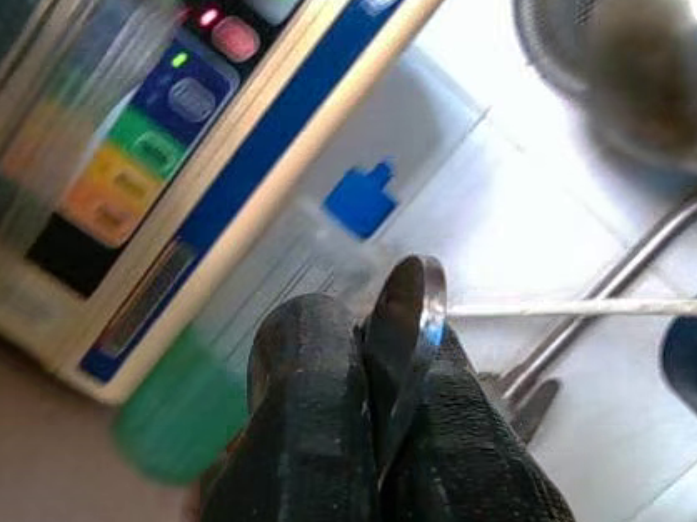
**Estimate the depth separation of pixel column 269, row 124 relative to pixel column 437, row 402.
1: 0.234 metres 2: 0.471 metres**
1

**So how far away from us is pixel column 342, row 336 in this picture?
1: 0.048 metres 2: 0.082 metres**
2

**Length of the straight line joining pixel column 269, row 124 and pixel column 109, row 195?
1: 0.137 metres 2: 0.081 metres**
2

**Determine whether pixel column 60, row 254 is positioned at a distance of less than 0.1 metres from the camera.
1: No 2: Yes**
1

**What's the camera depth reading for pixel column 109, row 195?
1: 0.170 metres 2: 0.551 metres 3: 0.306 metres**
3

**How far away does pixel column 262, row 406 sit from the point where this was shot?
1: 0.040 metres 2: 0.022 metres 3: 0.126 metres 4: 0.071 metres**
4

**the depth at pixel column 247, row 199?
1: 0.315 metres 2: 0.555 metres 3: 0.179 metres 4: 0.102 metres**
1

